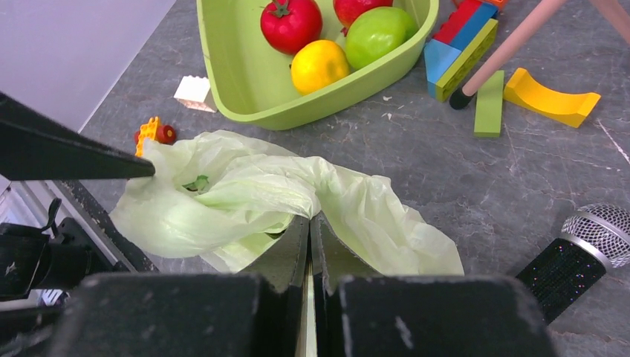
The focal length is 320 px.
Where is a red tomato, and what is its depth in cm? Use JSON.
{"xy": [292, 22], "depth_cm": 40.6}
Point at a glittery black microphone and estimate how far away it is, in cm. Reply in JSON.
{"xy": [589, 251], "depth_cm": 24.6}
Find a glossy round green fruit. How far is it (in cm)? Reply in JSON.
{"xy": [383, 27], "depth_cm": 33.8}
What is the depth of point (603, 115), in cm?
30.7
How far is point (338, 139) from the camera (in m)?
0.402
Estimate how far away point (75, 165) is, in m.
0.173
